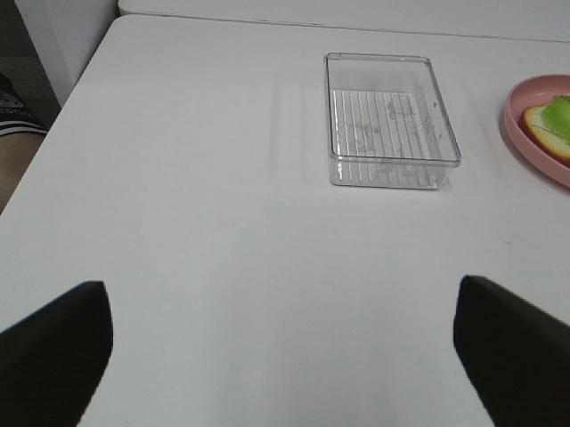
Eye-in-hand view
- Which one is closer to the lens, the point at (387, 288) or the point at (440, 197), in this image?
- The point at (387, 288).
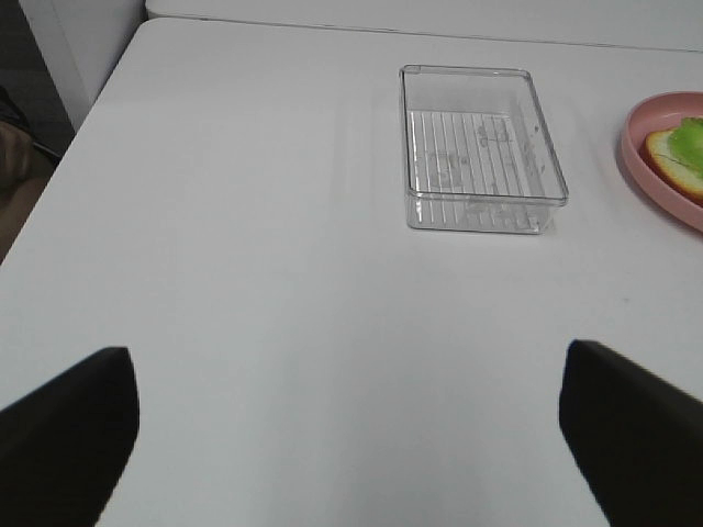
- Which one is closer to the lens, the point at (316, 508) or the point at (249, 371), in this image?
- The point at (316, 508).
